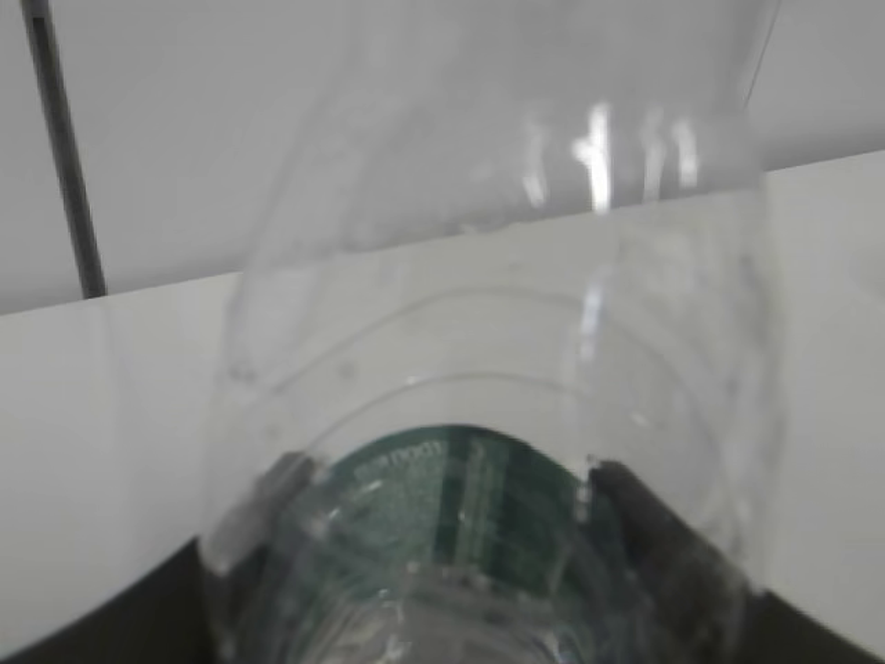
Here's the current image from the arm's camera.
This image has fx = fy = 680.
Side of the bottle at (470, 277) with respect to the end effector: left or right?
right
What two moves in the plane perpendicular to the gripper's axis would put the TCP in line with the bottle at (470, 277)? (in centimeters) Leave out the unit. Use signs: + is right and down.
[1.0, 3.4]
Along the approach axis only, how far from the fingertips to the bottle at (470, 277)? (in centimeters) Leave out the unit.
22.0
